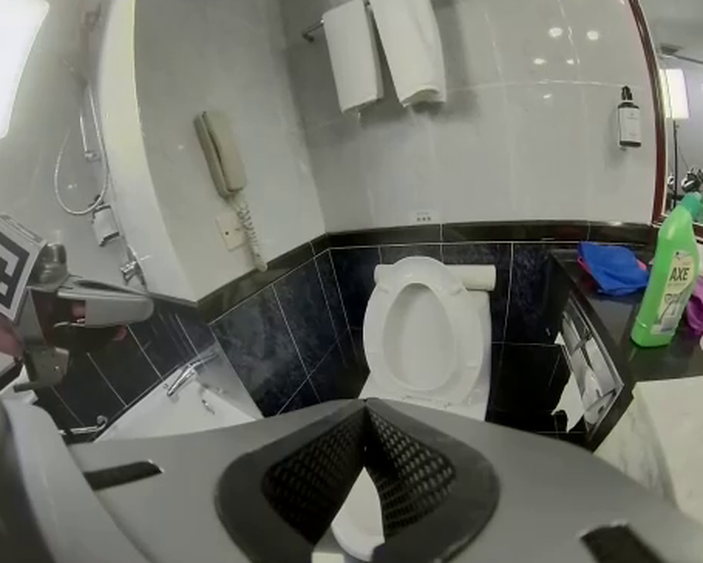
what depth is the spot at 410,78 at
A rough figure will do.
48 cm.
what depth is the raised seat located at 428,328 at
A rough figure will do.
65 cm.
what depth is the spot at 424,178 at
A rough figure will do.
69 cm.
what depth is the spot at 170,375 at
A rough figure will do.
102 cm.
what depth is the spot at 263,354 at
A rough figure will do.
69 cm.
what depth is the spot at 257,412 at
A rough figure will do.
70 cm.
